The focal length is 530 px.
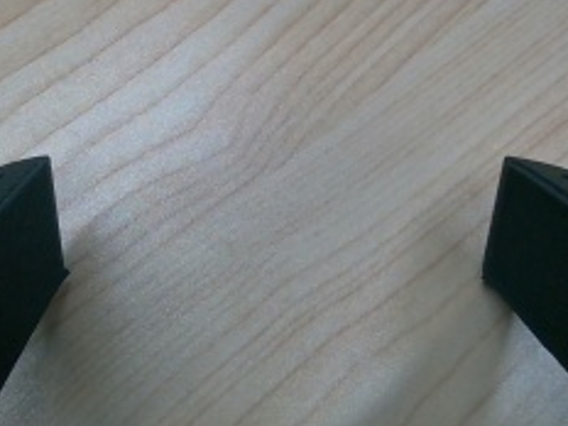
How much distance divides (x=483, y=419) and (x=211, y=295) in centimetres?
5.2

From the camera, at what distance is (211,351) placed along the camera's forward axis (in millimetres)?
97

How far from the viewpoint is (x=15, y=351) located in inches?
2.92

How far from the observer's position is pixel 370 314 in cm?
10.2

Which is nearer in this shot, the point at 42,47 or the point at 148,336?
the point at 148,336

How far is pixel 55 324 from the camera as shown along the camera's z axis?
0.315 feet

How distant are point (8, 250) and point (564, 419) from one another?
0.313ft

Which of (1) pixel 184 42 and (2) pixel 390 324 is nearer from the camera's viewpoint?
(2) pixel 390 324

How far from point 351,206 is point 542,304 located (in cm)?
3.8

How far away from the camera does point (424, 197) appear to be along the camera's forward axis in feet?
0.37

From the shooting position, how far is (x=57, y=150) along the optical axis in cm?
10.9

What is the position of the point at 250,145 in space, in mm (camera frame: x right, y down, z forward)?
(-7, -15, 114)

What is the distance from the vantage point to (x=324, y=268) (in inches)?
4.13

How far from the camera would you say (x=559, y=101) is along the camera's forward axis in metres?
0.12

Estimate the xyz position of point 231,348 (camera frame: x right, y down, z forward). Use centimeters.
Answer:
(-1.0, 2.5, 9.8)

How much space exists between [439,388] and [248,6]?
94 mm

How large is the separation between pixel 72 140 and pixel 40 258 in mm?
38

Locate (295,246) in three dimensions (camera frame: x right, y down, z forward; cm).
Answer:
(0.2, 0.6, 10.6)

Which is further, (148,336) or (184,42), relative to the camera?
(184,42)

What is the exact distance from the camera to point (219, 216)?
0.11 meters

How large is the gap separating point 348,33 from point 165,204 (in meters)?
0.06
